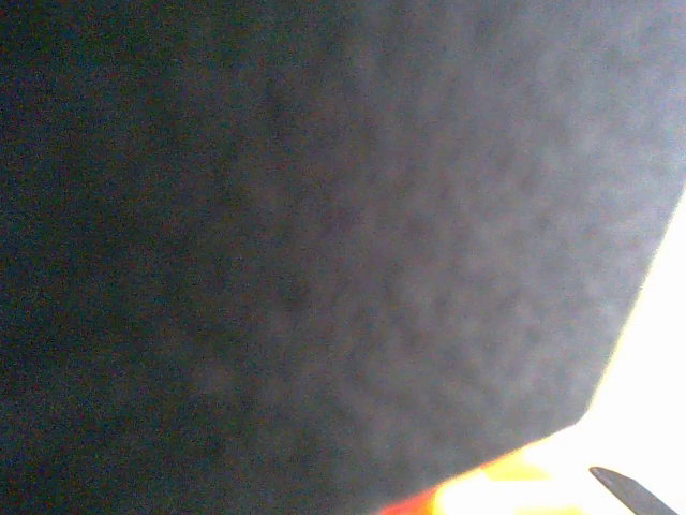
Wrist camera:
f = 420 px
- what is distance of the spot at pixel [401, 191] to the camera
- 13 mm.
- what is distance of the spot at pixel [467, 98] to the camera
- 13 mm.
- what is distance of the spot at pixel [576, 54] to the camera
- 12 mm.
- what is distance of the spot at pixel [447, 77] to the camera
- 12 mm.
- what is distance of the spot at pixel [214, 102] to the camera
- 11 mm.
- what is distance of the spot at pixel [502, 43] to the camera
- 12 mm.
